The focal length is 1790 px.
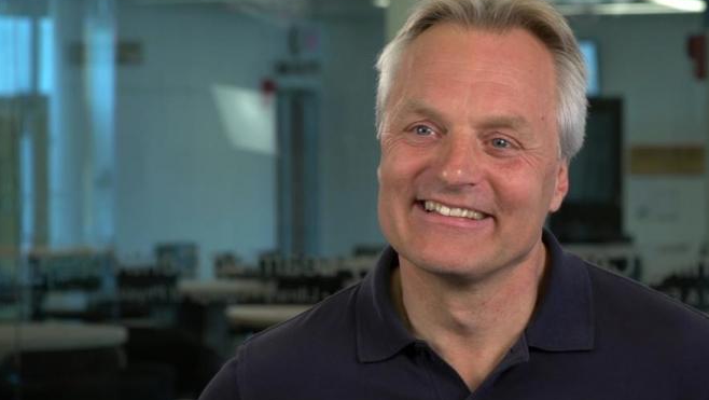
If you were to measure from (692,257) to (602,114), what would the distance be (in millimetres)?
613

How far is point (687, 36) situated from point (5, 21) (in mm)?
2417

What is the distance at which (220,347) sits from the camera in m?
7.72

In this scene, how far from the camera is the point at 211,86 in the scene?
7.66m

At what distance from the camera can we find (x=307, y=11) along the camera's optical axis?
721 centimetres

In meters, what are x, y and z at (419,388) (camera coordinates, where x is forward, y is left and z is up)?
(1.94, -0.07, -0.20)

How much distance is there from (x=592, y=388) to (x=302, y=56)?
5.39 m

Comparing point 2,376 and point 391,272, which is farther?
point 2,376

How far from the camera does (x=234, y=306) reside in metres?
7.77

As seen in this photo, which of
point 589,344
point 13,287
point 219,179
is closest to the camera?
point 589,344

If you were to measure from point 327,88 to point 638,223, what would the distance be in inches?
55.6

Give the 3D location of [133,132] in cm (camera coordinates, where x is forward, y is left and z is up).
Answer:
(777, 96, 29)

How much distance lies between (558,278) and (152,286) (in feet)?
19.6

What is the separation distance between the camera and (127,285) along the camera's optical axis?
7829mm

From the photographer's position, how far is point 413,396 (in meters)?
1.93

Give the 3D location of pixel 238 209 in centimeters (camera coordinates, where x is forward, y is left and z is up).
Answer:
(760, 49, -4)

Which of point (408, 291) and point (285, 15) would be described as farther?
point (285, 15)

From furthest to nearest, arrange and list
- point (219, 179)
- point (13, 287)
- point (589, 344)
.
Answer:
point (219, 179), point (13, 287), point (589, 344)

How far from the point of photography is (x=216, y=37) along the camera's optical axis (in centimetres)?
755

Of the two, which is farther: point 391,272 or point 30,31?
point 30,31

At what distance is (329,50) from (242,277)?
1.15m

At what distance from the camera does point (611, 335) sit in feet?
6.50

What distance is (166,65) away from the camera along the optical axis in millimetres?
7748
